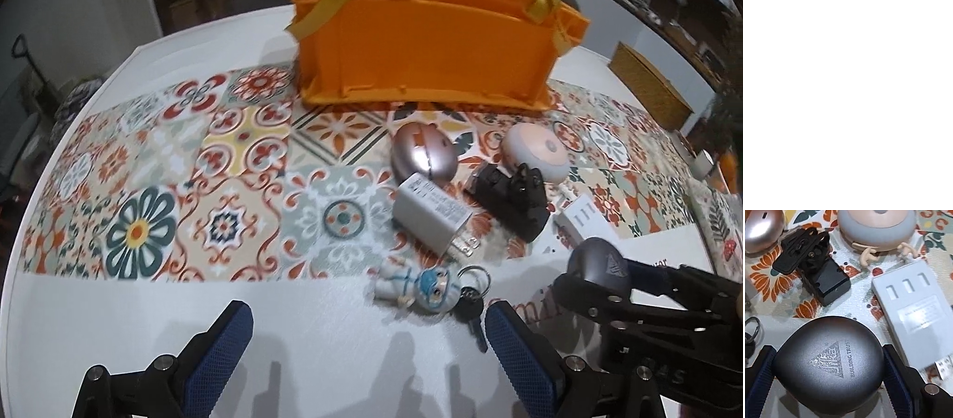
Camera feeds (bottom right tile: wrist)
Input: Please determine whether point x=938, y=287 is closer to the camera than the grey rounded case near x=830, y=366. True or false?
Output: false
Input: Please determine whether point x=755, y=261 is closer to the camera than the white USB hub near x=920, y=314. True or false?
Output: false
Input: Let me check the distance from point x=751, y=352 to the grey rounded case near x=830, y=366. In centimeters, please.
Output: 8.7 centimeters
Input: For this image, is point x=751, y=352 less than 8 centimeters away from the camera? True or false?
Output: false
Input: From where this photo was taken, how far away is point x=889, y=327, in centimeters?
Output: 15.6 centimeters
